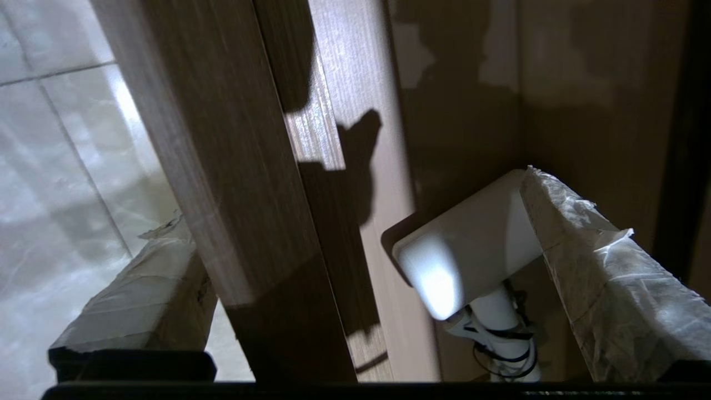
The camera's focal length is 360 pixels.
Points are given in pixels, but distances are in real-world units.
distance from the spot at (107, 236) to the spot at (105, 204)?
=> Best guess: 47 mm.
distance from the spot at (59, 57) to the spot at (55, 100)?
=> Best guess: 50 mm.
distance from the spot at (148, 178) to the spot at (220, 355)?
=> Best guess: 331 mm.
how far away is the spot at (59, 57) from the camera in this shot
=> That's 412 mm.
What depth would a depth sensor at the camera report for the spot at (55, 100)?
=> Depth: 425 mm.
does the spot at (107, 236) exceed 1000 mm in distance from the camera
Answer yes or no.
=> No
